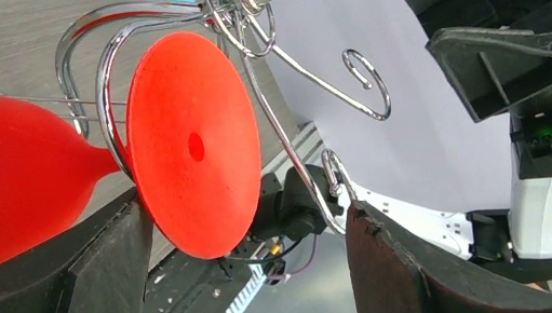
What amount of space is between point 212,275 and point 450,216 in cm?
33.2

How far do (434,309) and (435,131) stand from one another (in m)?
0.812

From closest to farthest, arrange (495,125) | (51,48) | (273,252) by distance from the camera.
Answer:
(51,48)
(273,252)
(495,125)

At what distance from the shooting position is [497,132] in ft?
2.631

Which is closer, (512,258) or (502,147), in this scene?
(512,258)

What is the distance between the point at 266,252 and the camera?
27.98 inches

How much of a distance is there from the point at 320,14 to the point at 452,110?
0.287 m

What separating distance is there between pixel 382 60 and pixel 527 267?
407 millimetres

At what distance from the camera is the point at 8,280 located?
0.074 meters

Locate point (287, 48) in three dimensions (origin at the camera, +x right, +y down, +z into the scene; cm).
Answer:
(2.2, -20.7, 88.6)

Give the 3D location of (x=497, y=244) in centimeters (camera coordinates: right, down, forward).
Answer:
(29.1, 11.5, 62.4)

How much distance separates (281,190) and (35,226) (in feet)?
1.735

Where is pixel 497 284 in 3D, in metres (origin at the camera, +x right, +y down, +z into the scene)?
(0.036, 0.021, 0.077)

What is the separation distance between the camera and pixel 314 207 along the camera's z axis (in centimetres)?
59.3

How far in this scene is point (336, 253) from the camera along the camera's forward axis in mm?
885

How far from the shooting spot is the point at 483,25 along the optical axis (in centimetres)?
35.9

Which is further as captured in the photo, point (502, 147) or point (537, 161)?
point (502, 147)

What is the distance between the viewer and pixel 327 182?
0.601 metres

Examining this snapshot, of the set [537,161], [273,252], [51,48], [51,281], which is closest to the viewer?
[51,281]

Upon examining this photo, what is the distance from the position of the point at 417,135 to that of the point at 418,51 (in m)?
0.155

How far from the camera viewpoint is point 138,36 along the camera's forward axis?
61.8 centimetres

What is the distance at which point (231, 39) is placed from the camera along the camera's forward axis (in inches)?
8.76

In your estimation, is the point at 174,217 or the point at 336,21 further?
the point at 336,21
